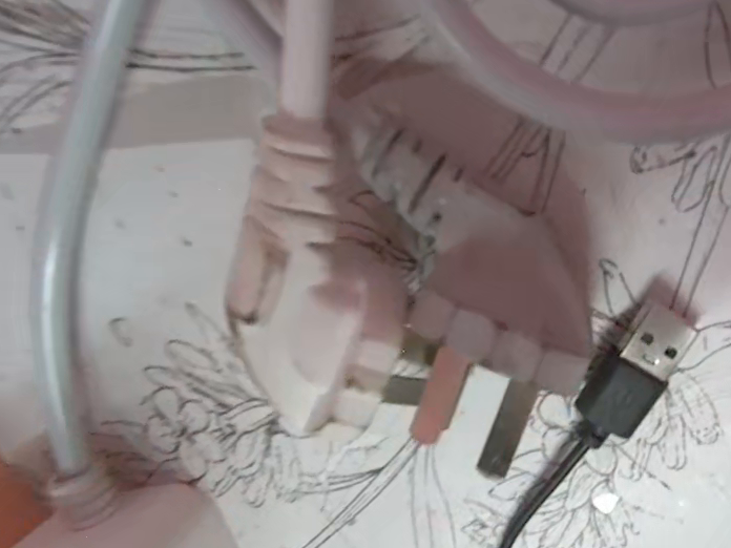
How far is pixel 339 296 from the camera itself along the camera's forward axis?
0.136 metres

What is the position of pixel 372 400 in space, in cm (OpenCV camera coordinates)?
(0.2, 2.2, 13.7)

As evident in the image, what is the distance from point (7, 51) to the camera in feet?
0.601

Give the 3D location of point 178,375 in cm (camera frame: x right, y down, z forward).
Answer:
(-4.2, 2.4, 19.3)

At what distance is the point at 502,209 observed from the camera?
0.418 feet

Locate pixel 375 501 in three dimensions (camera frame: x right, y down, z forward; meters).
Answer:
(0.003, 0.054, 0.181)

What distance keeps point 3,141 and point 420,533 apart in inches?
4.82

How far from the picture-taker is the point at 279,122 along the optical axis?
131 millimetres

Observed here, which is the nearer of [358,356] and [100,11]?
[358,356]

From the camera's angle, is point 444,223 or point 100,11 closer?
point 444,223

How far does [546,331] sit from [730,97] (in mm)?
47

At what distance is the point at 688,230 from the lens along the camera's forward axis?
0.131m

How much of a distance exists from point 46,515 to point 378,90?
15.1cm

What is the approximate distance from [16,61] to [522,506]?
0.139m

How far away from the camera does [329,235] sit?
0.135 meters

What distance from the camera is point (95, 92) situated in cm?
16.4

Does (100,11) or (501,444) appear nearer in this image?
(501,444)

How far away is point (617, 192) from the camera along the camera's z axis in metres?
0.135

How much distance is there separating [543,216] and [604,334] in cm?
2.6

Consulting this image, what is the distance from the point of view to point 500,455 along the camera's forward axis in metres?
0.135

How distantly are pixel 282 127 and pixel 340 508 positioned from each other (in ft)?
0.314
